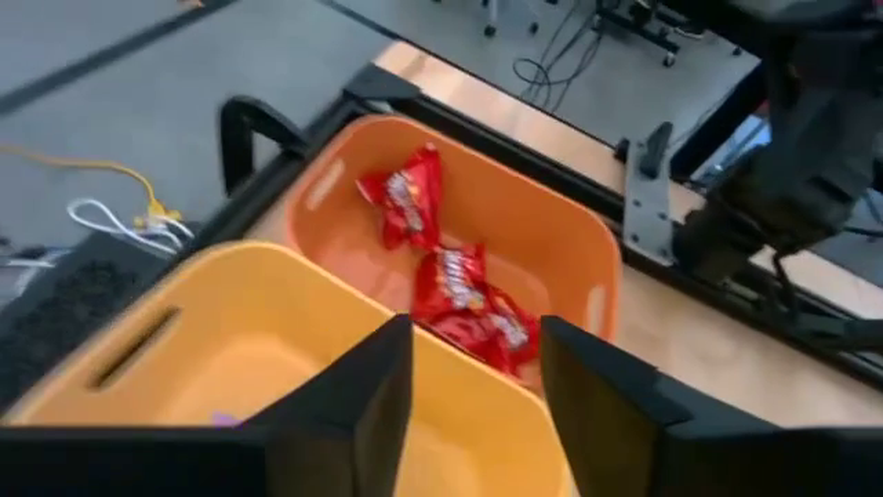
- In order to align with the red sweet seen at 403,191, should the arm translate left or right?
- Left
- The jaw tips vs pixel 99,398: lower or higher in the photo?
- Higher
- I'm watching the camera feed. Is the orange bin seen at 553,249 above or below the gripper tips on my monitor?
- Above
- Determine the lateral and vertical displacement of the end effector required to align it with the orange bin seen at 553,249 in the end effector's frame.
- Right 74 mm; down 62 mm
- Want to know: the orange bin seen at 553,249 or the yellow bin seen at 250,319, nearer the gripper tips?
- The yellow bin
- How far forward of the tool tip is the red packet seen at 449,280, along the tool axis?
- 197 mm
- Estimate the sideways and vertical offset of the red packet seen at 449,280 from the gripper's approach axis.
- Left 8 mm; down 72 mm
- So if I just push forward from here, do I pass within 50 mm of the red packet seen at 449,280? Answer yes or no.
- No
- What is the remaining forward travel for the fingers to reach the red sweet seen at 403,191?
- 224 mm
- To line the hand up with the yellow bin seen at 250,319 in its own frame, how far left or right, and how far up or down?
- Left 123 mm; down 68 mm
